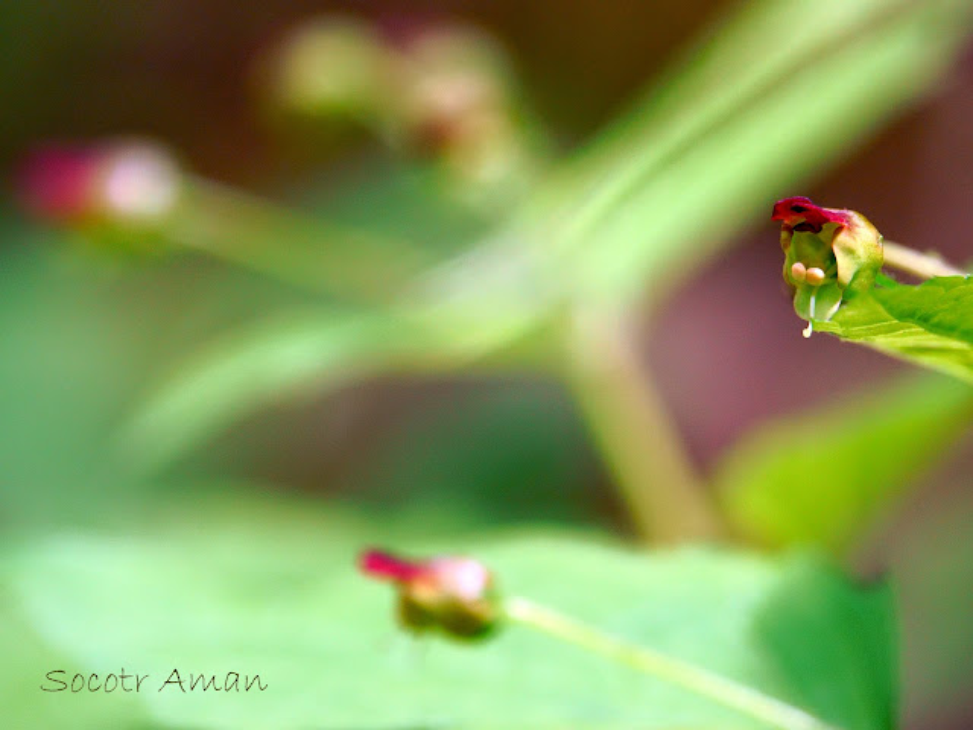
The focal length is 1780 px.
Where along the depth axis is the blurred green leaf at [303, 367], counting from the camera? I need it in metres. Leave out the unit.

0.089

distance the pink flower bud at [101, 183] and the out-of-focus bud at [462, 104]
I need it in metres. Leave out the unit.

0.020

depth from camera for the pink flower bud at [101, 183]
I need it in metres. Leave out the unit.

0.098

